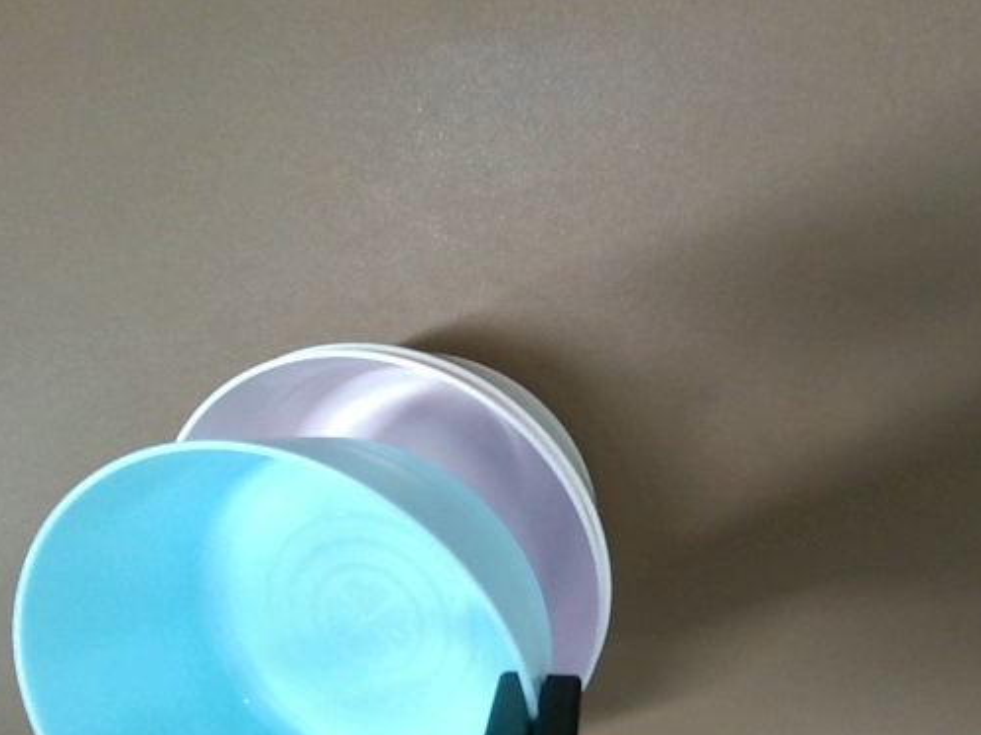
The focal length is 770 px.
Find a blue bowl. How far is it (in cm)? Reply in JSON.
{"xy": [272, 637], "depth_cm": 19.2}
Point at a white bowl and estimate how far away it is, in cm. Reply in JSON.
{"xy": [528, 410], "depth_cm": 21.8}
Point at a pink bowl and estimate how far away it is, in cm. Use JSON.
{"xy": [475, 444], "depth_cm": 22.3}
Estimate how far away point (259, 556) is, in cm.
18.7
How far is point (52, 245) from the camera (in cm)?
23.1
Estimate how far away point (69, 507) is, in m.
0.152
